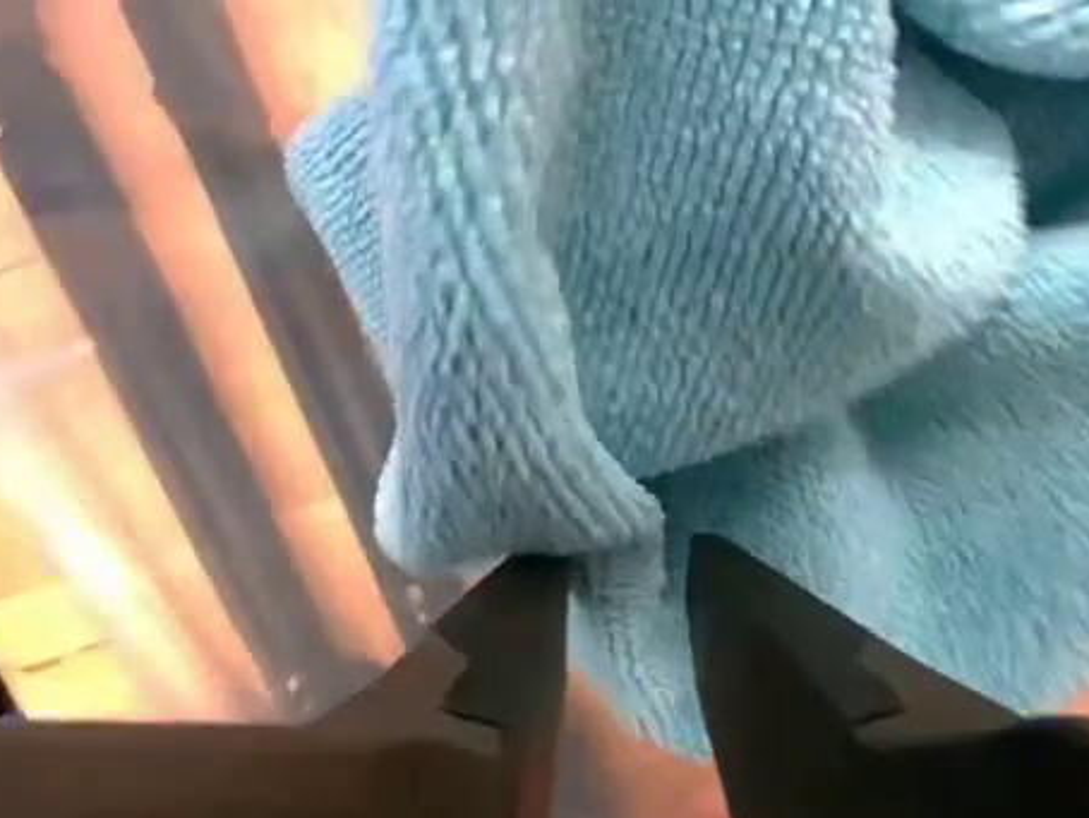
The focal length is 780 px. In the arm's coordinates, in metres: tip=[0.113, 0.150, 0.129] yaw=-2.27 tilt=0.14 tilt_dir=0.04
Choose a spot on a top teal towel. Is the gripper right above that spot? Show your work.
Top teal towel: at (509, 490)
Going straight down, the gripper lands at: (635, 573)
Offset right in the image ≈ -0.016 m
Offset up in the image ≈ 0.016 m
Image right, in the arm's axes = (cos(yaw), sin(yaw)) = (cos(-2.27), sin(-2.27)) = (-0.644, -0.765)
Image up, in the arm's axes = (-sin(yaw), cos(yaw)) = (0.765, -0.644)
Move = offset right · image right + offset up · image up = -0.016 · (-0.644, -0.765) + 0.016 · (0.765, -0.644) = (0.023, 0.002) m
New position = tip + move = (0.113, 0.150) + (0.023, 0.002) = (0.136, 0.152) m
Distance to move = √(0.023² + 0.002²) = 0.023 m
Lined up (within 0.02 m)? 0.023 ≥ 0.02, so no
